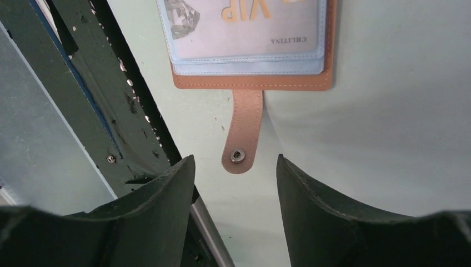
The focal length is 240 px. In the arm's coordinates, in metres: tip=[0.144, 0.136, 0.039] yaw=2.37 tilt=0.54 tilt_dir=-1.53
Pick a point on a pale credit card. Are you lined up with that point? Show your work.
Pale credit card: pixel (220, 28)
Where the gripper would land: (237, 157)
Error right in the picture ≈ -0.017 m
Error up in the picture ≈ 0.074 m
Picture right, in the arm's axes = (cos(yaw), sin(yaw)) = (cos(2.37), sin(2.37)) = (-0.717, 0.697)
Picture up, in the arm's axes = (-sin(yaw), cos(yaw)) = (-0.697, -0.717)
Move = error right × picture right + error up × picture up = -0.017 × (-0.717, 0.697) + 0.074 × (-0.697, -0.717) = (-0.039, -0.065) m
Goal = tip + move = (0.144, 0.136) + (-0.039, -0.065) = (0.105, 0.071) m
Length of the move = √((-0.039)² + (-0.065)²) = 0.076 m
Lined up (within 0.02 m)? 0.076 ≥ 0.02, so no
